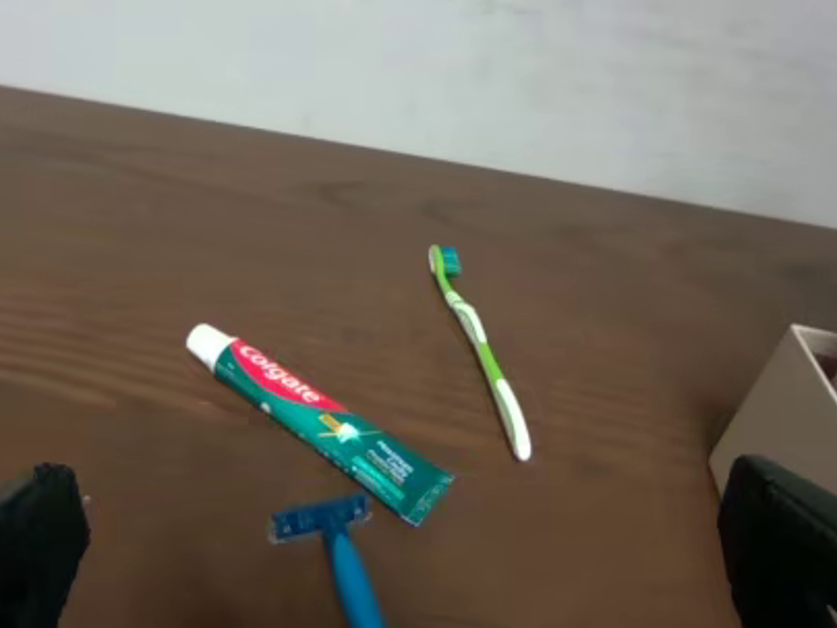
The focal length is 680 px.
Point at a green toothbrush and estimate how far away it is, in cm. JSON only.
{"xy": [444, 258], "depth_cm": 45.4}
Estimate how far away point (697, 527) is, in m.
0.31
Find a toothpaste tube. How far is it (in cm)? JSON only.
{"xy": [407, 481], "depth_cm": 29.2}
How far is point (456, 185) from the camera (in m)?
0.58
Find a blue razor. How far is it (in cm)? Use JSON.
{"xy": [328, 517], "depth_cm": 28.1}
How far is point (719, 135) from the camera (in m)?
0.59
